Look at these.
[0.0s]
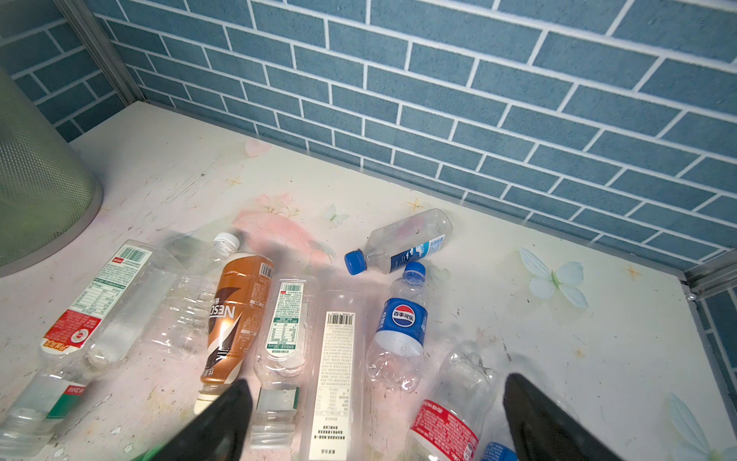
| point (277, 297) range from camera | 30 centimetres |
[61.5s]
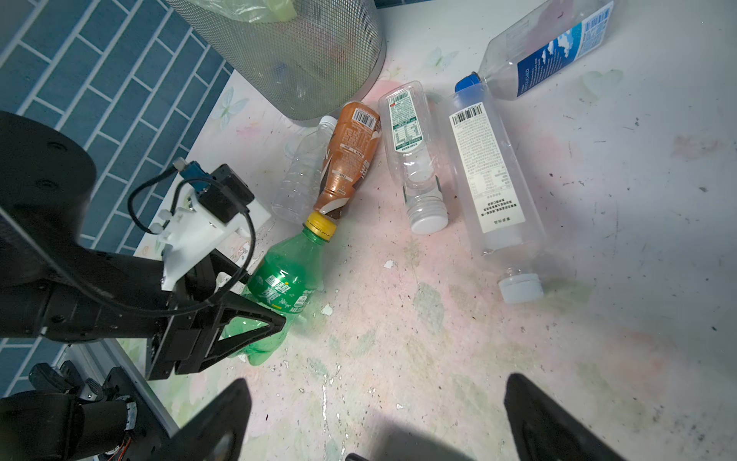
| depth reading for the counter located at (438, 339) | 26 centimetres |
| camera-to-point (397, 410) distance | 26 centimetres |
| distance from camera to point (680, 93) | 24 centimetres |
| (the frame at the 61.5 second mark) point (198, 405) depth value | 36 centimetres |
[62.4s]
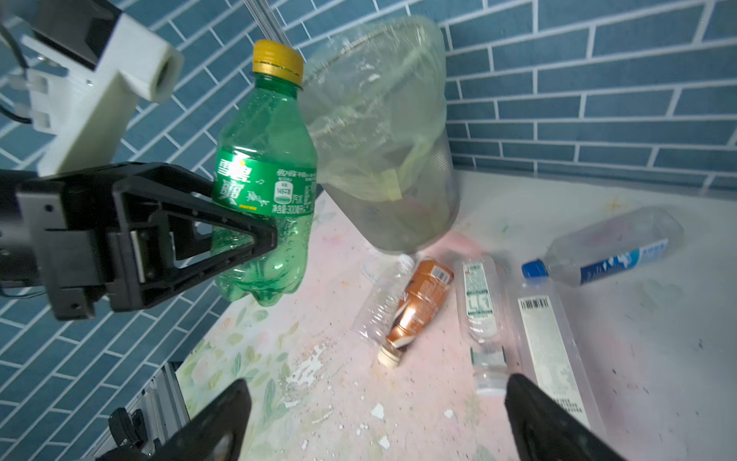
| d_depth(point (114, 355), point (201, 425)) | 50 centimetres |
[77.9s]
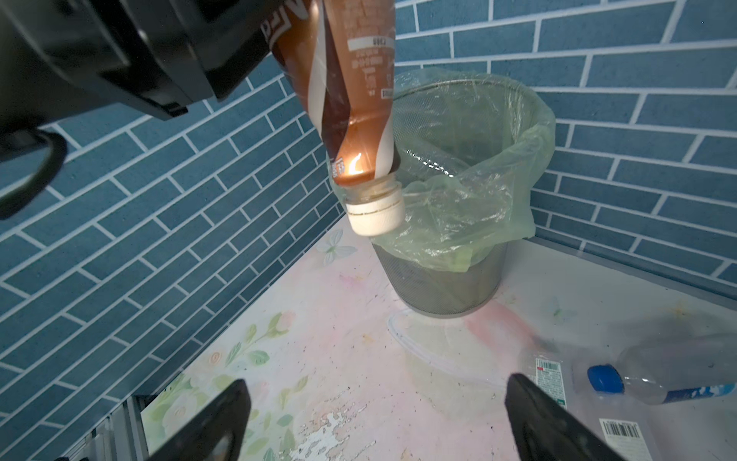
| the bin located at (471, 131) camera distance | 42 centimetres |
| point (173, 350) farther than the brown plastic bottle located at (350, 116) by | 45 centimetres |
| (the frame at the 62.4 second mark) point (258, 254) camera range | 17 centimetres |
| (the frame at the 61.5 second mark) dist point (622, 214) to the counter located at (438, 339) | 20 centimetres |
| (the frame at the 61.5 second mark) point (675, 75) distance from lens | 25 centimetres |
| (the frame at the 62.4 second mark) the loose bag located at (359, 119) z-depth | 27 centimetres |
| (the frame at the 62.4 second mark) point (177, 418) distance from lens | 53 centimetres |
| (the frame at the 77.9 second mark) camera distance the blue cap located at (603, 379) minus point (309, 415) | -11 centimetres |
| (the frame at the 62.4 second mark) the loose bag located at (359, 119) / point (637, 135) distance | 40 centimetres |
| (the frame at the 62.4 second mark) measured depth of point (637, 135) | 37 centimetres |
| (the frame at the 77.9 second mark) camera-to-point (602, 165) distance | 38 centimetres |
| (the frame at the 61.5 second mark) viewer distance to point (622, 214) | 23 centimetres |
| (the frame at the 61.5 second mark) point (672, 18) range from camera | 27 centimetres |
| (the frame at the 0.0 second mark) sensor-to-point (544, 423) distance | 7 centimetres |
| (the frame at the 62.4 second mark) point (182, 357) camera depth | 67 centimetres |
